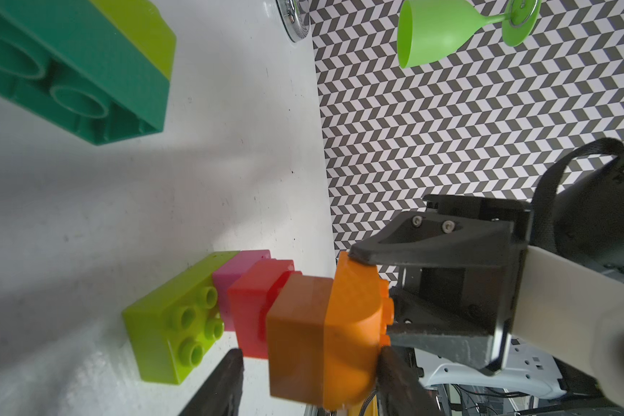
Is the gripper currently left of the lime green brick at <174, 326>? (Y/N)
N

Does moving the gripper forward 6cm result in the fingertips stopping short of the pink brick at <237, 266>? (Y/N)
N

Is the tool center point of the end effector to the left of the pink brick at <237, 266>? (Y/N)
N

